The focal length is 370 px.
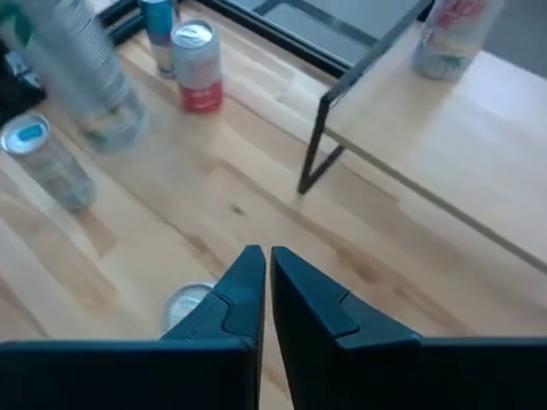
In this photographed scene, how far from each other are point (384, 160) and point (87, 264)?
36.4 centimetres

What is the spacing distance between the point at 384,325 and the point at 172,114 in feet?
1.780

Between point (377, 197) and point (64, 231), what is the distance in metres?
0.413

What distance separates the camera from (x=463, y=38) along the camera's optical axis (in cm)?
35.0

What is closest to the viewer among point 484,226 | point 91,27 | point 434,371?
point 434,371

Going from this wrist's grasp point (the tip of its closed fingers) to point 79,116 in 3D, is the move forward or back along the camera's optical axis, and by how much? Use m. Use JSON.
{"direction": "forward", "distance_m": 0.150}

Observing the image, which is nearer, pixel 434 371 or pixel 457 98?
pixel 434 371

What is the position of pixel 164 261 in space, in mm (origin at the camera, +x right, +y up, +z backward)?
(-135, -70, -449)

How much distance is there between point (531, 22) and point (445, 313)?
2.123 m

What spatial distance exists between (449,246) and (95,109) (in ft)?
1.387

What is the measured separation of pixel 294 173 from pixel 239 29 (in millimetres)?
311

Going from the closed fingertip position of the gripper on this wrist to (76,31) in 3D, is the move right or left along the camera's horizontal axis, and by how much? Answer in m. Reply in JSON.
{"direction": "left", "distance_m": 0.123}

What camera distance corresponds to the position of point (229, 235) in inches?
18.46

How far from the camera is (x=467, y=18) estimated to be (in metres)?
0.335

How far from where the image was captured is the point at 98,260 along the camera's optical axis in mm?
446

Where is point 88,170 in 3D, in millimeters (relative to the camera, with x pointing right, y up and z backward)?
(-263, 49, -504)

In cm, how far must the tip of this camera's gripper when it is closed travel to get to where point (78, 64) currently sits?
20.8

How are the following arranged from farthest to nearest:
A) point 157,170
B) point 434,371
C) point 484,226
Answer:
point 157,170
point 484,226
point 434,371

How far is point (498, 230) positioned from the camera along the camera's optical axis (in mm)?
324

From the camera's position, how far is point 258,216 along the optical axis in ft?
1.583

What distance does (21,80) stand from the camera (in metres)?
0.527

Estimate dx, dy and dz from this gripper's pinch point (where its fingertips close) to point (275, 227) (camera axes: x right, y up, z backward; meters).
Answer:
(0.001, -0.010, -0.367)

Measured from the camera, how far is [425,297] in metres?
0.444

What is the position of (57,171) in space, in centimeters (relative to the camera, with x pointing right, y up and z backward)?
(-24.6, 3.8, -40.2)

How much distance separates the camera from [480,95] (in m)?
0.393

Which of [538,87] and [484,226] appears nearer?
[484,226]

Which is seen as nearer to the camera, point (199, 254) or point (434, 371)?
point (434, 371)
